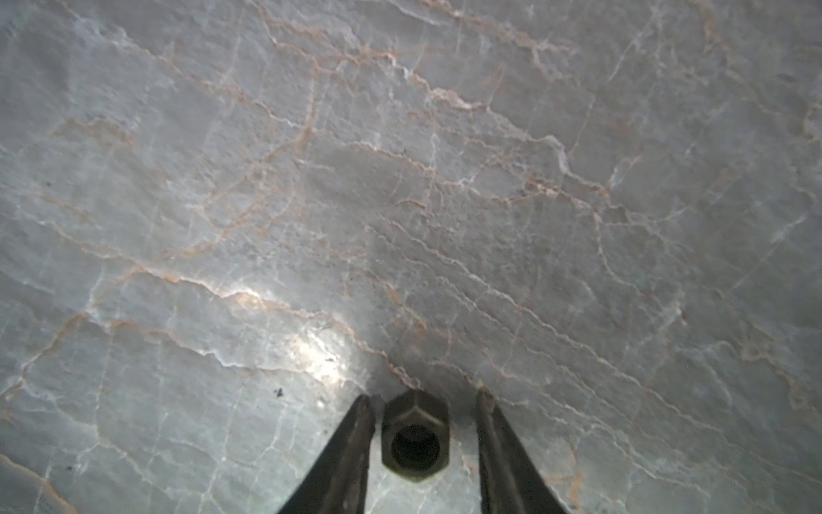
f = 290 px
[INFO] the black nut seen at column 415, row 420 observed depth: 8 centimeters
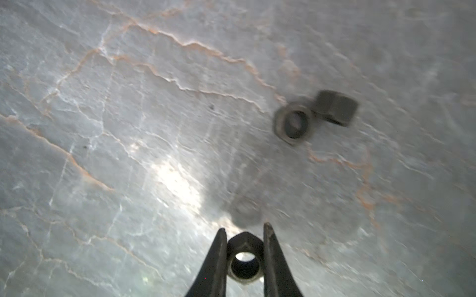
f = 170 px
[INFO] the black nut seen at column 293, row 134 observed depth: 10 centimeters
